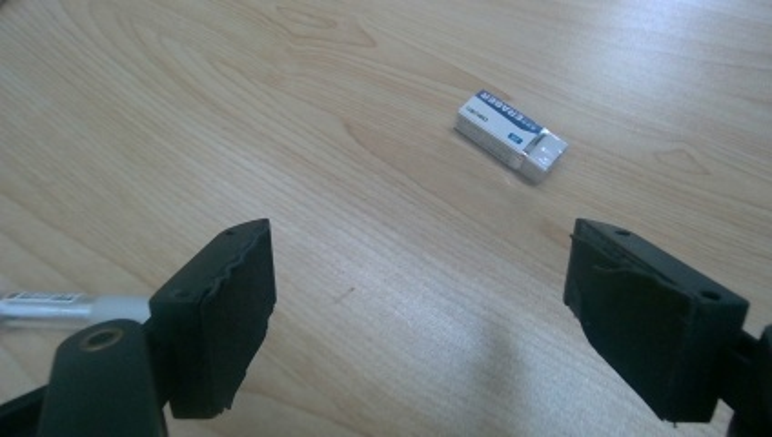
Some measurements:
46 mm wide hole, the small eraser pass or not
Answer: yes
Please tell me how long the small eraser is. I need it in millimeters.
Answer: about 42 mm
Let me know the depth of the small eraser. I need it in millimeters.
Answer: about 159 mm
